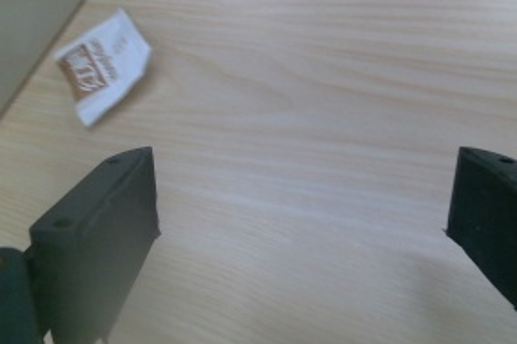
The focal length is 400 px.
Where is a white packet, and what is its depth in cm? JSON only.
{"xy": [100, 60], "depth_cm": 21.7}
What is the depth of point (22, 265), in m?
0.061
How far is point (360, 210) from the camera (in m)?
0.151
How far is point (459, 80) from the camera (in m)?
0.167
